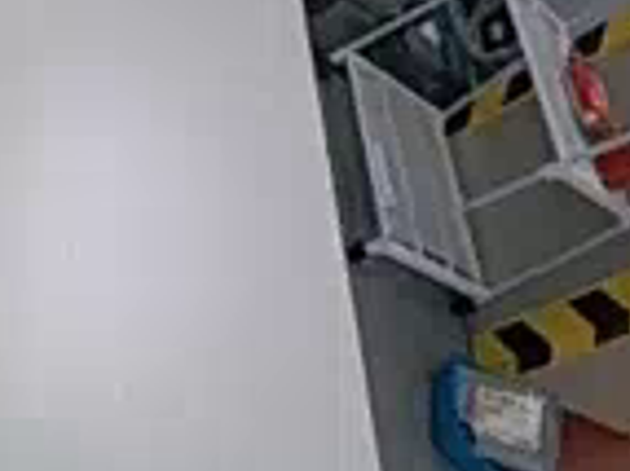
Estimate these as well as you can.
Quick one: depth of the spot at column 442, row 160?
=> roughly 243.2 centimetres
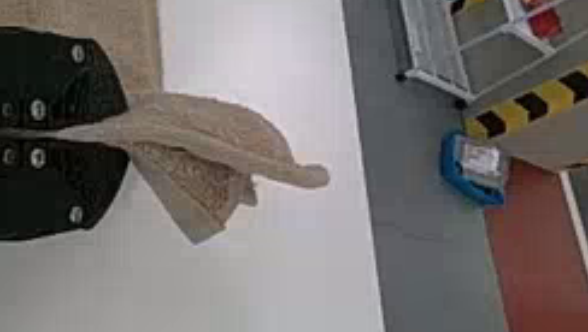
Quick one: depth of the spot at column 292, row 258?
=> roughly 39.5 centimetres
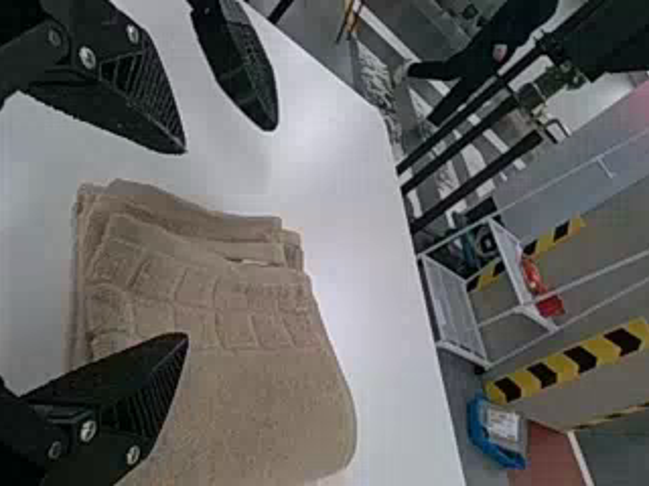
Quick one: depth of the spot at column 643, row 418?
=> roughly 383.4 centimetres
